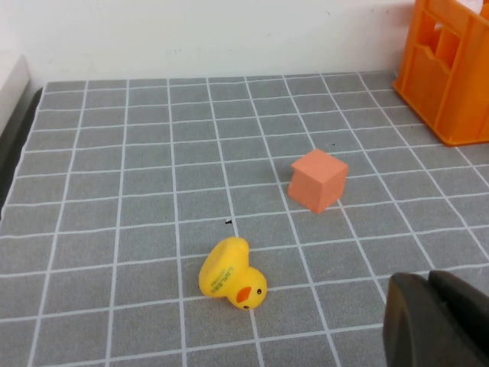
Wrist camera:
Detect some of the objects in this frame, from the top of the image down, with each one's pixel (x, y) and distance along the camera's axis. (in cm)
orange plastic bin: [444, 75]; 49.6 cm
orange cube: [318, 180]; 40.3 cm
yellow rubber duck: [227, 272]; 32.2 cm

